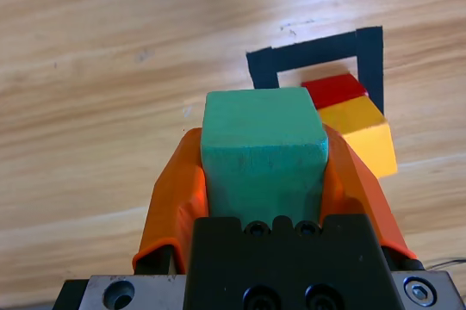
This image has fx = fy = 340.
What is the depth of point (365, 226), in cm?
7.8
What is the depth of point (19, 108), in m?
0.281
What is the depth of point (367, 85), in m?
0.271
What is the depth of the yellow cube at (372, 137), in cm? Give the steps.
True size ≈ 5.0 cm
Opposite edges: (340, 103), (395, 161)
Apparent size = √((395 − 340)² + (161 − 103)²) = 80 px
Depth = focal length × true size ÷ apparent size = 340 × 5.0 ÷ 80 = 21.2 cm
